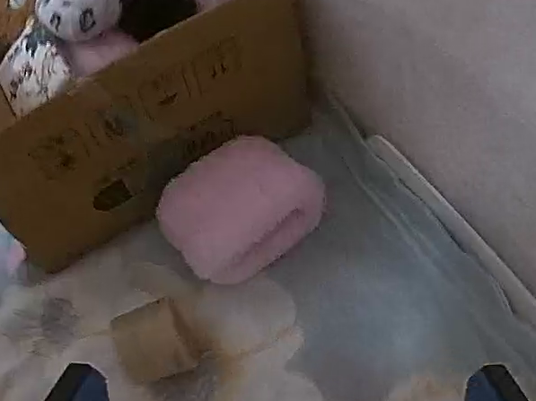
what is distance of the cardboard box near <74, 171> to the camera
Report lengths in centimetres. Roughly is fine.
24 cm
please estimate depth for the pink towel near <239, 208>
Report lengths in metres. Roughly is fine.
0.25 m
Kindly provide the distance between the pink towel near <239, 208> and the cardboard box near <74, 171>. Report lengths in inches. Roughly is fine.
3 in
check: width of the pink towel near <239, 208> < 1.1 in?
No
